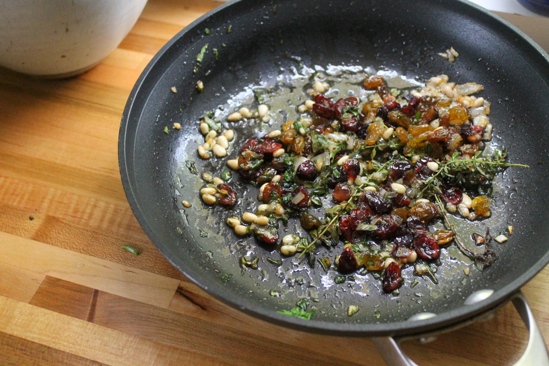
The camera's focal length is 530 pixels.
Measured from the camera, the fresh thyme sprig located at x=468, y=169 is 344 mm away.
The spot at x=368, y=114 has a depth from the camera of 381 mm.
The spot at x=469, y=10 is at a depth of 378 mm.
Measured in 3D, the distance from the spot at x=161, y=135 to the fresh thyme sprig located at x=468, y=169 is 207 mm.
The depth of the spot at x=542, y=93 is 351 mm.
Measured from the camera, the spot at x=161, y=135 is 366 mm away.
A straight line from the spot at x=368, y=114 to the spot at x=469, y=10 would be 103 mm long.
